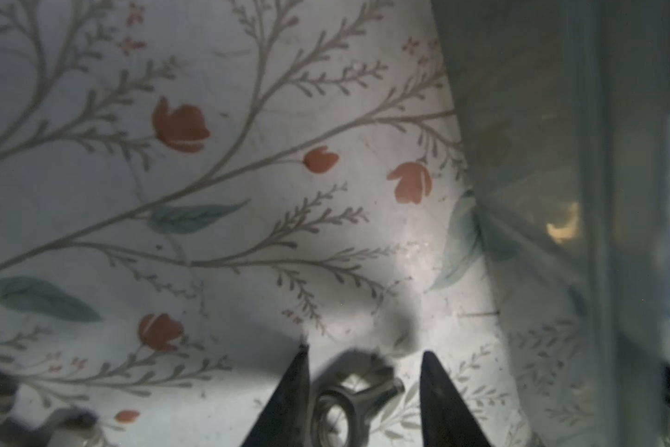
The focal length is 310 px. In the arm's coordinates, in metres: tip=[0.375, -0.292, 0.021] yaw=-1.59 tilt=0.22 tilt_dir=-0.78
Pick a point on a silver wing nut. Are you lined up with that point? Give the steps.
Silver wing nut: pixel (337, 415)
Spot straight below the gripper: (358, 358)
Gap right in the picture: about -0.008 m
Gap up in the picture: about -0.022 m
Picture right, in the arm's axes = (cos(yaw), sin(yaw)) = (cos(-1.59), sin(-1.59)) = (-0.019, -1.000)
Picture up, in the arm's axes = (-sin(yaw), cos(yaw)) = (1.000, -0.019)
Move = gap right * picture right + gap up * picture up = -0.008 * (-0.019, -1.000) + (-0.022) * (1.000, -0.019) = (-0.022, 0.008) m
New position = tip + move = (0.375, -0.292) + (-0.022, 0.008) = (0.353, -0.284) m
Length of the move = sqrt((-0.022)^2 + 0.008^2) = 0.023 m
Lined up (within 0.02 m)? 0.023 >= 0.02, so no
